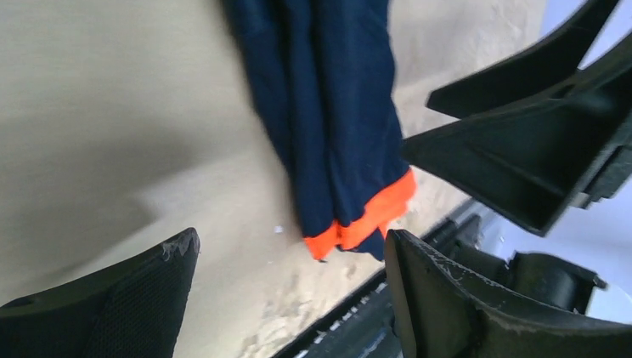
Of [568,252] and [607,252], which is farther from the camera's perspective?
[568,252]

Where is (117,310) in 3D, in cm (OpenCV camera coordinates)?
(-4.8, 3.2, 8.8)

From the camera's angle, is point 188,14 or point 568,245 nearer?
point 188,14

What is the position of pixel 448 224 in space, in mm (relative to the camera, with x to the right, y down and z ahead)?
(166, 56, 456)

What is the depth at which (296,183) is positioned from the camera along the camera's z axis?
205mm

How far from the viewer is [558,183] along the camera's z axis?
6.43 inches

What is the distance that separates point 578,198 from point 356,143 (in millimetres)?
115

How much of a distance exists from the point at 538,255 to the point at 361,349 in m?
0.214

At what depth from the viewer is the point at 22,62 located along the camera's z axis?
0.110m

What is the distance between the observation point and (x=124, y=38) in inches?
5.08

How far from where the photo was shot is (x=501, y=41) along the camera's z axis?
0.423 metres

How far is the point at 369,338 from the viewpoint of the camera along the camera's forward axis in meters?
0.357

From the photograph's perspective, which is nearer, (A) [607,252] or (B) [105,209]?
(B) [105,209]

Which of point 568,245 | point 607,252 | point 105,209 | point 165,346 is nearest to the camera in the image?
point 165,346

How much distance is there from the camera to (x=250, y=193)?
19.5 cm

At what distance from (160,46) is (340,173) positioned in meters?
0.109

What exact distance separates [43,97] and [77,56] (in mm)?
17

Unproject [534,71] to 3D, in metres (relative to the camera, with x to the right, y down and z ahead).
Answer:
(0.137, -0.067, 0.226)

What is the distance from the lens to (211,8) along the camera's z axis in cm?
15.0

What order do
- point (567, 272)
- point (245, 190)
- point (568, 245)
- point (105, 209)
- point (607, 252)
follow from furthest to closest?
1. point (568, 245)
2. point (607, 252)
3. point (567, 272)
4. point (245, 190)
5. point (105, 209)

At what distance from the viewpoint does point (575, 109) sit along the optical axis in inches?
5.78

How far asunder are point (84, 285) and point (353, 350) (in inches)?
11.77

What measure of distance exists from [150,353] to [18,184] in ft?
0.230
